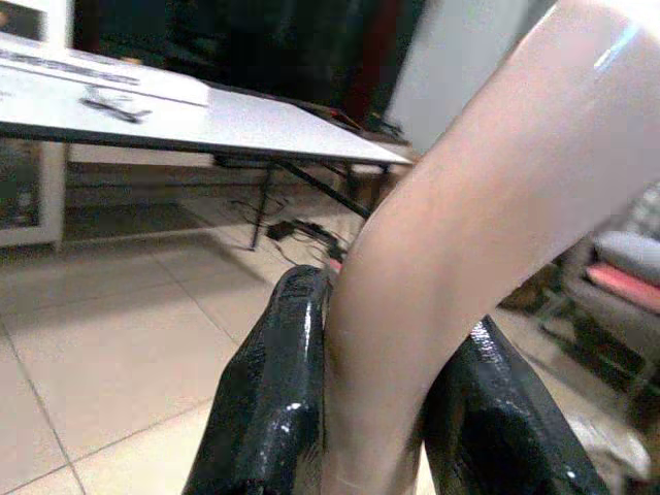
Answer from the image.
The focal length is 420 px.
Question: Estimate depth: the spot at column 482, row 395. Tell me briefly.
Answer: Looking through the camera, the spot at column 482, row 395 is about 55 mm away.

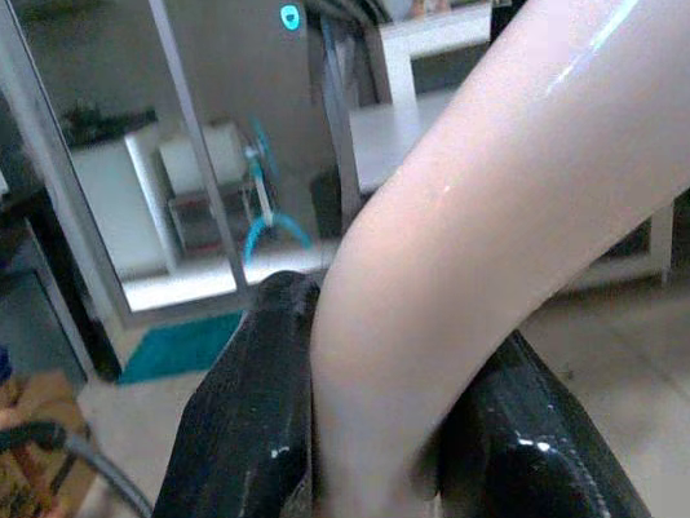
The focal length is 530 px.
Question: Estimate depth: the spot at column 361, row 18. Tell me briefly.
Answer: Looking through the camera, the spot at column 361, row 18 is about 1327 mm away.

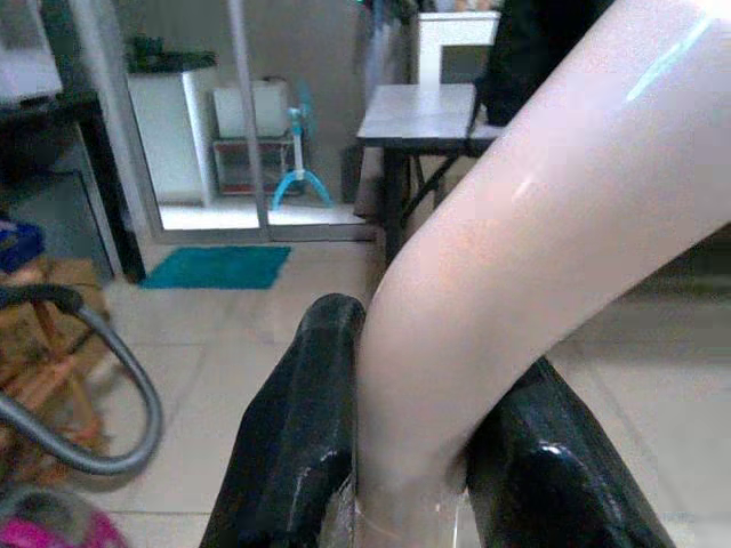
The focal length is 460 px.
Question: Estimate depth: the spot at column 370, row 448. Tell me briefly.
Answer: Looking through the camera, the spot at column 370, row 448 is about 71 mm away.

